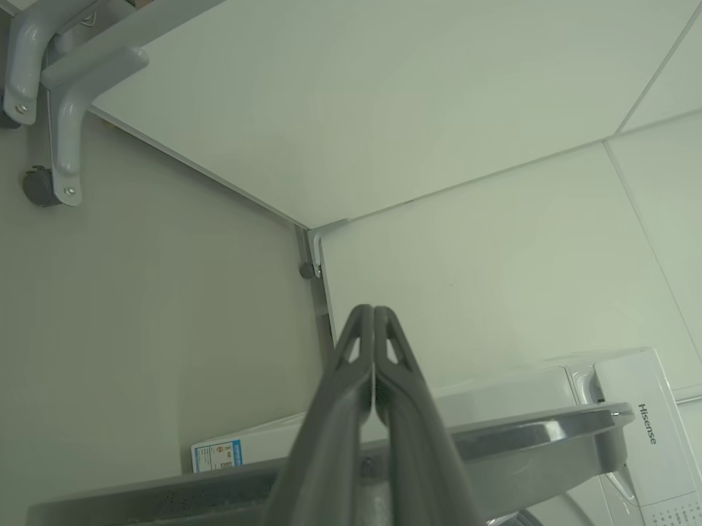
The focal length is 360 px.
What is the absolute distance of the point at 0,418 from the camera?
439mm

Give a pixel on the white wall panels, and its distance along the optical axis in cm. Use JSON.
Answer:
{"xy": [496, 256], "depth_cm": 106.6}

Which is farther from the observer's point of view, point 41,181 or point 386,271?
point 386,271

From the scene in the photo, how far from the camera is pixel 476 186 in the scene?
1.147m

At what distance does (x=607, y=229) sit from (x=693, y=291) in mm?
265

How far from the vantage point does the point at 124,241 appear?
72.3cm

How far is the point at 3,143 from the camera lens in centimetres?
56.4

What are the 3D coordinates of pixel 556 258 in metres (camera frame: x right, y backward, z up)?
(0.604, -0.998, 0.012)

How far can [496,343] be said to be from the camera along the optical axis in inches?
39.52

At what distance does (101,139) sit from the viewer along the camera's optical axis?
75.4 centimetres

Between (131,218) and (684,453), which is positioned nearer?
(684,453)

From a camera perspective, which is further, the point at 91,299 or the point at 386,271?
the point at 386,271

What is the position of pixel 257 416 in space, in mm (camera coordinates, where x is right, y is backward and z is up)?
(-233, -893, -389)

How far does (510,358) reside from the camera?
0.979 meters

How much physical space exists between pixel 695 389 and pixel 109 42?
1.390 m

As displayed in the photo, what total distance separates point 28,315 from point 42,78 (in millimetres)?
362

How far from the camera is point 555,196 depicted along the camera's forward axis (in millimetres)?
1043

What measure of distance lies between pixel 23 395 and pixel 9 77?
1.475ft
